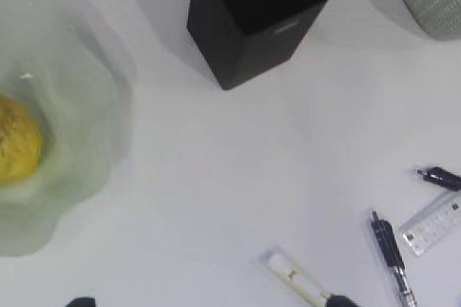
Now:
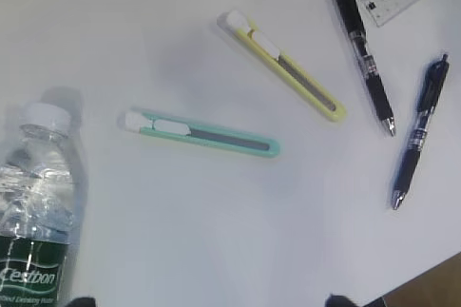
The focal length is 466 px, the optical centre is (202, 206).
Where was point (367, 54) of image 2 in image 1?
[407, 290]
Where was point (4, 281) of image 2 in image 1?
out of view
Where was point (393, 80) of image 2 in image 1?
out of view
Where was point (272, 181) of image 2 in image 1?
out of view
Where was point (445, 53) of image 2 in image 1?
out of view
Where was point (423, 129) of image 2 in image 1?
out of view
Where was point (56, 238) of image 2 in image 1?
out of view
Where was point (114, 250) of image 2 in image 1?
out of view
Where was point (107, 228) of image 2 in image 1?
out of view
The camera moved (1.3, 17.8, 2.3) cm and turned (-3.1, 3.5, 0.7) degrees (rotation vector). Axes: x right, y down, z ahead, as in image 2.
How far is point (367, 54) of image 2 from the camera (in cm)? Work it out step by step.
Match in image 1: (407, 290)
Lens distortion: small
With the camera's turn undone = (407, 290) rotated by (3.1, -3.5, -0.7) degrees = (373, 260)
Parallax in y = 260 − 54 = 206 px
Pixels from centre = 260 − 206 = 54 px
Depth = (focal length × move down − pixels from centre × move ahead) / parallax = (466 × 17.8 − 54 × 2.3) / 206 = (8294.8 − 124.2) / 206 = 8170.6 / 206 = 39.7 cm
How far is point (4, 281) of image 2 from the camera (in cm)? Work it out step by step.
Match in image 1: out of view, so can't triangulate
Depth by eye ≈ 29.6 cm
